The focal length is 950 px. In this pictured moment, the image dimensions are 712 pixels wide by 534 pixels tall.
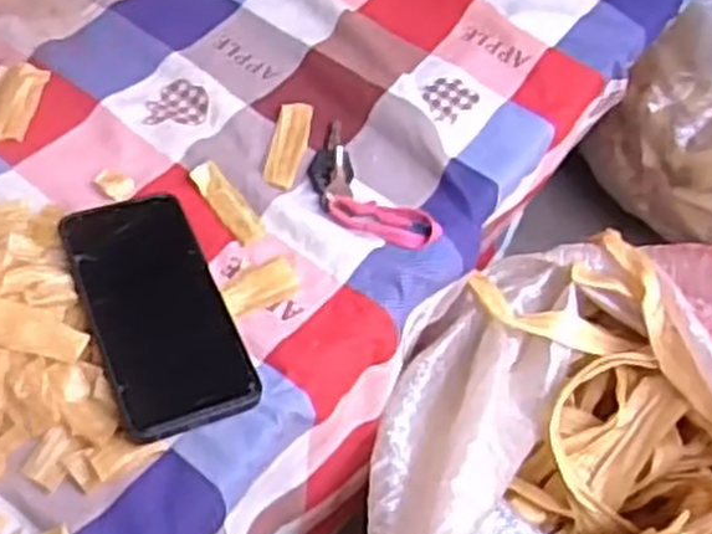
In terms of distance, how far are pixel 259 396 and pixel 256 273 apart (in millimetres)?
83

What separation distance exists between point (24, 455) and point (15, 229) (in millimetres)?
145

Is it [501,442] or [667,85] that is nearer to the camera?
[501,442]

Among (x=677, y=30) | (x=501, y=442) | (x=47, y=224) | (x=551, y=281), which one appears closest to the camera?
(x=47, y=224)

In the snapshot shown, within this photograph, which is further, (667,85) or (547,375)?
(667,85)

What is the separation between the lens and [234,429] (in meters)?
0.53

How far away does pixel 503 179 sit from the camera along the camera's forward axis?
0.66 meters

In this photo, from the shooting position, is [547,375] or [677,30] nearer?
[547,375]

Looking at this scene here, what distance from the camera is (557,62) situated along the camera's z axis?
0.70 m

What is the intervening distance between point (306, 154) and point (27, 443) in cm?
25.7

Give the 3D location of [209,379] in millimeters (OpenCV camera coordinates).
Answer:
(-81, 62, 533)

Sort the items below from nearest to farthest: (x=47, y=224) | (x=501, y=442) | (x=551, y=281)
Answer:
(x=47, y=224) < (x=501, y=442) < (x=551, y=281)

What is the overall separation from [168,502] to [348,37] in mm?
366

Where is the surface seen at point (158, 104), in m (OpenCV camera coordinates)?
(-0.138, -0.114, 0.657)

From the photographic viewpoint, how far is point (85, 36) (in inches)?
26.74

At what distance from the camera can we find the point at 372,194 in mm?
627

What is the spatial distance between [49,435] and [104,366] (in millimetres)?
46

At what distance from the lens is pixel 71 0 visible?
28.04 inches

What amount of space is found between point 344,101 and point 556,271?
216 millimetres

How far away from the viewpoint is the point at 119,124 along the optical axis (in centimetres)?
64.4

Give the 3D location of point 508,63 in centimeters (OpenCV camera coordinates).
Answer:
(11.5, -15.3, 70.3)

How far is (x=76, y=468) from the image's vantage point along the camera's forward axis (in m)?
0.51

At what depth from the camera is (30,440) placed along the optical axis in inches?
20.35
